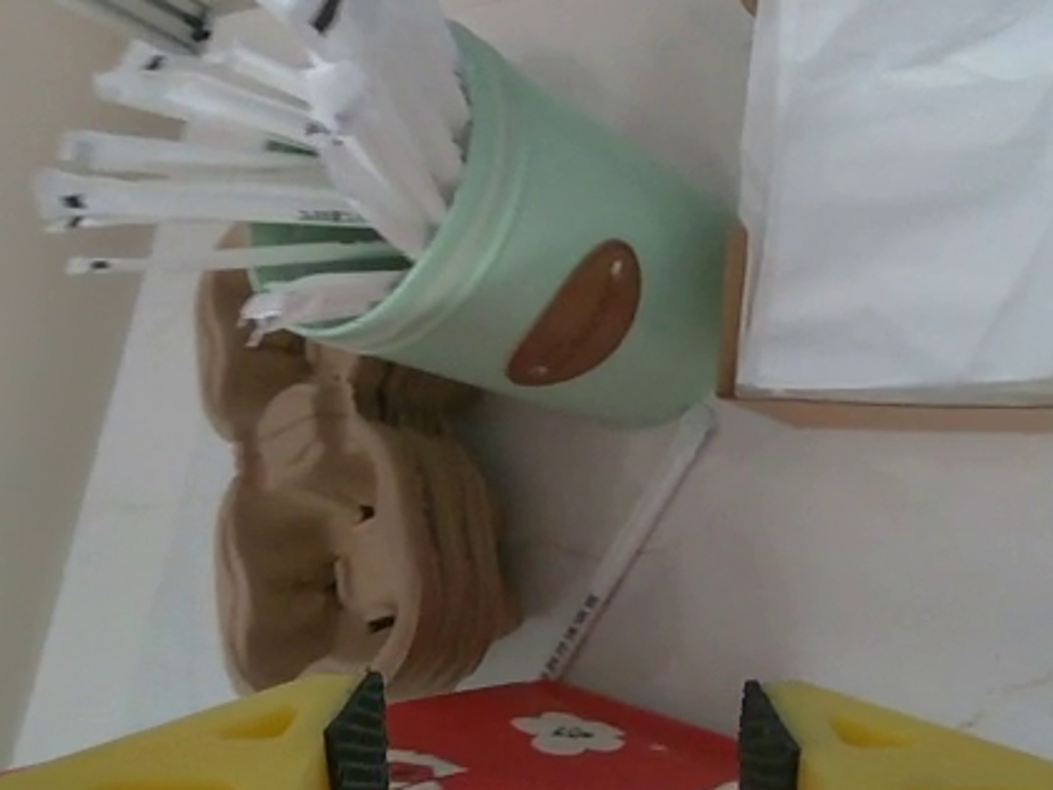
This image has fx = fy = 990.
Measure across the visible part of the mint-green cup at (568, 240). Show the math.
Real size: about 9.5 cm
Opposite edges: (491, 389), (621, 138)
Apparent size = sqrt((621 - 491)^2 + (389 - 138)^2) = 283 px
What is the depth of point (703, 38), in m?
0.42
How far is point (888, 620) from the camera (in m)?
0.32
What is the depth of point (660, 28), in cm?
44.0
